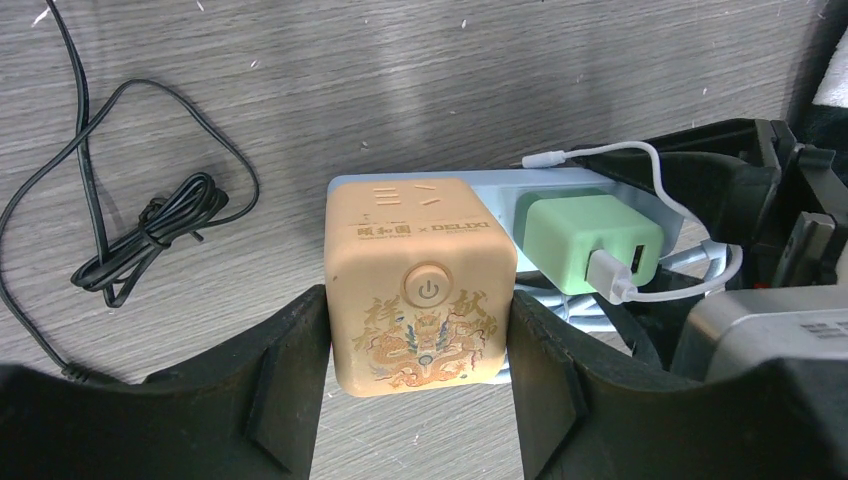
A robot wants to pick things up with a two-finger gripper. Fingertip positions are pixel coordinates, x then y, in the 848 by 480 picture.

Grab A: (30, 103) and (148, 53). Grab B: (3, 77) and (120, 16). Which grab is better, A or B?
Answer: B

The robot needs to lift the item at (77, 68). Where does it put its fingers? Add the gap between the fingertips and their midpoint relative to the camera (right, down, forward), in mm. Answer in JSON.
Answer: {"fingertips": [[20, 50], [125, 61]], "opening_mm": 28, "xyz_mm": [-117, -63, 144]}

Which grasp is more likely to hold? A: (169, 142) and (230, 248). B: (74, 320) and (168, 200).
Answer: A

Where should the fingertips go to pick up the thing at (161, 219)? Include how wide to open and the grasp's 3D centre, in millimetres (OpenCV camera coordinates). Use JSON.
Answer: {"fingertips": [[72, 301], [259, 185]], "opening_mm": 86, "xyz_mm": [-104, 0, 174]}

